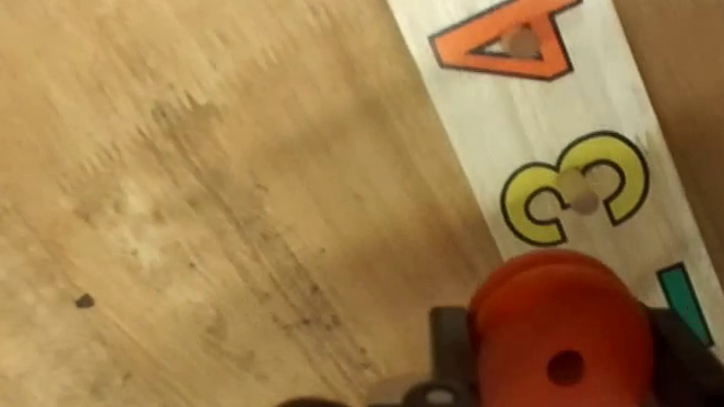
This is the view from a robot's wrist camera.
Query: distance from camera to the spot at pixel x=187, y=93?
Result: 9.5 inches
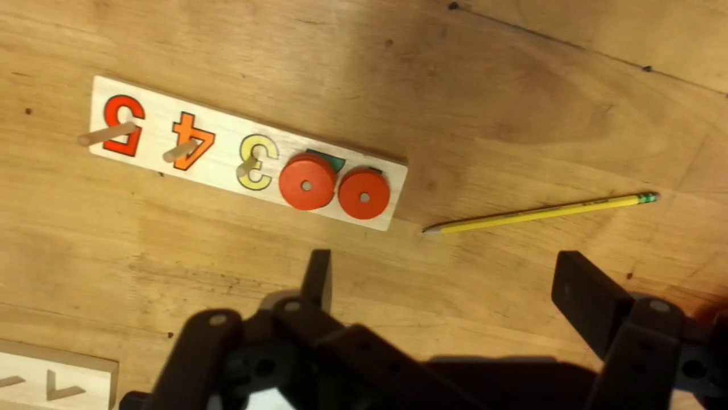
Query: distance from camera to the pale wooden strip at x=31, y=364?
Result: 13.7 inches
